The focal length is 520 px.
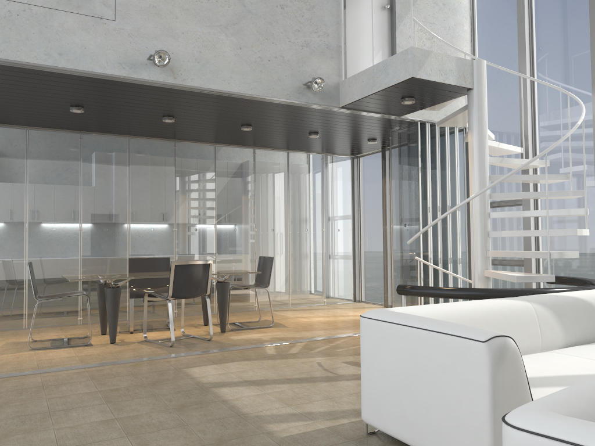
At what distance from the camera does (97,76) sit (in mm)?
4820

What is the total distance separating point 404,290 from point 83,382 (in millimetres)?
2855

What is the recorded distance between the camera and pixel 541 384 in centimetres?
256

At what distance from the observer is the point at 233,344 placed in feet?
18.4

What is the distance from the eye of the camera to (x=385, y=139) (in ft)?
26.3

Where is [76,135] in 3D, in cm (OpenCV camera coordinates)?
(-308, -122, 720)

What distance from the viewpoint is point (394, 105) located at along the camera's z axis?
6014 millimetres

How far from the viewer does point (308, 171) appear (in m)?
9.05

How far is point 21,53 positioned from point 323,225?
5.67 m

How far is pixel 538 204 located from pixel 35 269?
258 inches

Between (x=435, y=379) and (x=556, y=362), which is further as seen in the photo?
(x=556, y=362)

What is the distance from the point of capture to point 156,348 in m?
5.45

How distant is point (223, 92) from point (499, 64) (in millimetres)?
3837

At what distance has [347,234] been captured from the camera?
30.9ft

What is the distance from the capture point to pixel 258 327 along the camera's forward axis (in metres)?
6.70

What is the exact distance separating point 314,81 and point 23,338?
4.54 m

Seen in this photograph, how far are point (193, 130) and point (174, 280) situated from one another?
8.37ft

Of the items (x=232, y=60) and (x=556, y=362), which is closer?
(x=556, y=362)

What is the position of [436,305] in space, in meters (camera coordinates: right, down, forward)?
(0.85, 0.50, 3.13)

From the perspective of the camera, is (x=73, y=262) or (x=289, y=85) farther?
(x=73, y=262)

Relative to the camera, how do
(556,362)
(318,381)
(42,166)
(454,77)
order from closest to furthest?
(556,362) < (318,381) < (454,77) < (42,166)

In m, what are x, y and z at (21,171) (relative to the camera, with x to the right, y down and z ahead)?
(-3.69, -0.70, 6.89)

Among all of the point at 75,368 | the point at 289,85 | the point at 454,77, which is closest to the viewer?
the point at 75,368
